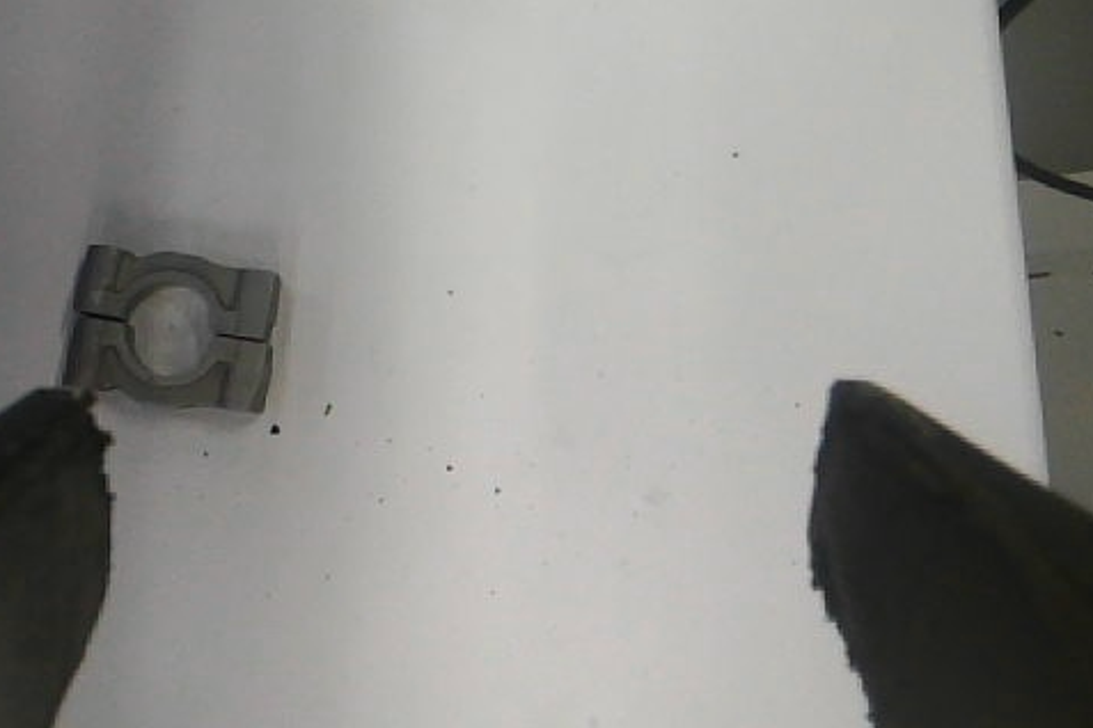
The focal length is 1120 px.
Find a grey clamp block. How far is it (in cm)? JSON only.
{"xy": [230, 374], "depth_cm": 29.5}
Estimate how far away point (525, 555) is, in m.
0.298
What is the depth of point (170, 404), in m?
0.294
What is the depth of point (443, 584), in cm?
29.6
